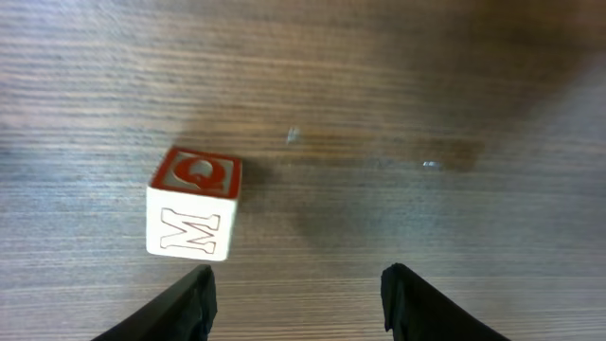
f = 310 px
How far from the surface at (x=311, y=29) is the surface at (x=321, y=74)?
1.6 cm
what depth is the surface at (x=289, y=54) at
11.1 cm
Which is at less depth: the surface at (x=66, y=237) or the surface at (x=321, y=74)?
The surface at (x=321, y=74)
Please report the distance between the lens and the surface at (x=441, y=57).
11.7 cm
distance from camera to the surface at (x=311, y=29)?
10.7 cm
How far is the surface at (x=65, y=94) from me, looking through this camera?
10.9 cm
How far is the surface at (x=244, y=297) from me, looking through this camera?
17.8 cm
